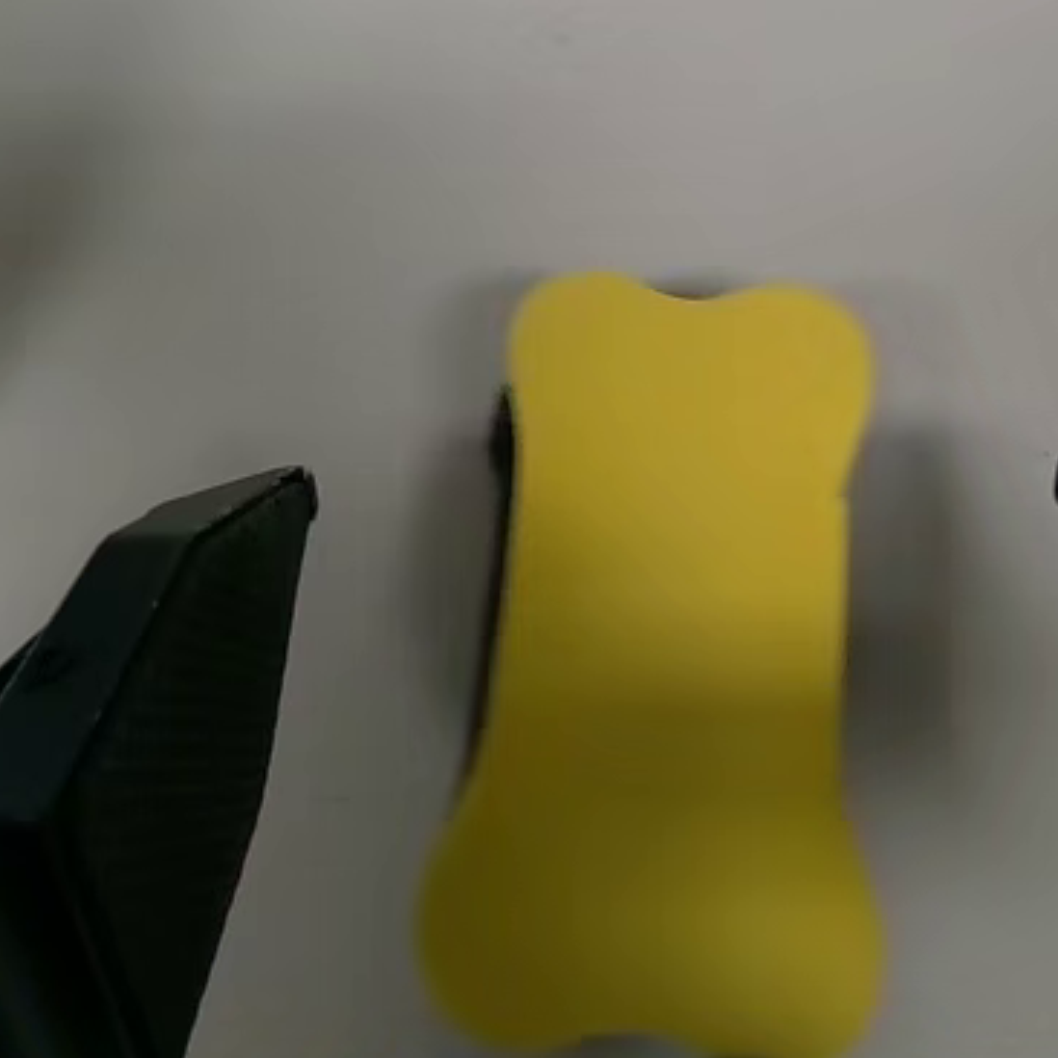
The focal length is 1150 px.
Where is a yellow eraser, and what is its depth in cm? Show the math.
Location: (648, 865)
Endpoints: (645, 1032), (692, 302)
Size in the image = √((692 − 645)² + (1032 − 302)²) = 732 px
Actual size ≈ 6.3 cm
Depth = focal length × actual size ÷ size in the image = 1150 × 6.3 ÷ 732 = 9.9 cm
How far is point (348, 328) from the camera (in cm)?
12.0
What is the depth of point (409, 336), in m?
0.12
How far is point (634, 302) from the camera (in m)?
0.11
